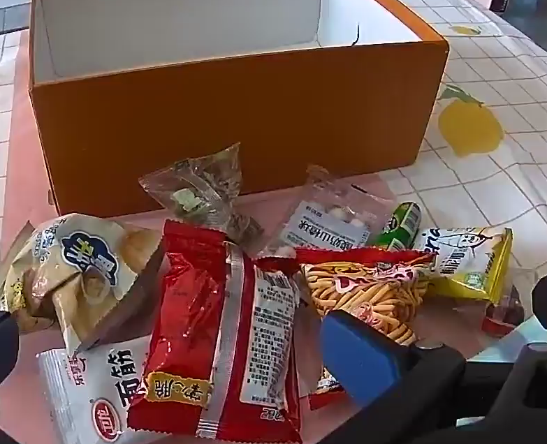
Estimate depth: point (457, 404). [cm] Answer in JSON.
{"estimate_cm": 9.8}

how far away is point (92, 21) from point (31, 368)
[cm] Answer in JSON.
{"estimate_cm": 32.9}

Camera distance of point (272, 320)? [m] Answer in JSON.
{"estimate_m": 0.270}

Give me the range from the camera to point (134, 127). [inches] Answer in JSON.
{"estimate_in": 12.2}

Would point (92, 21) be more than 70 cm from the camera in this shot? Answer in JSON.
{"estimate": false}

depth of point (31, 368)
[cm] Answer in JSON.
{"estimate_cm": 27.0}

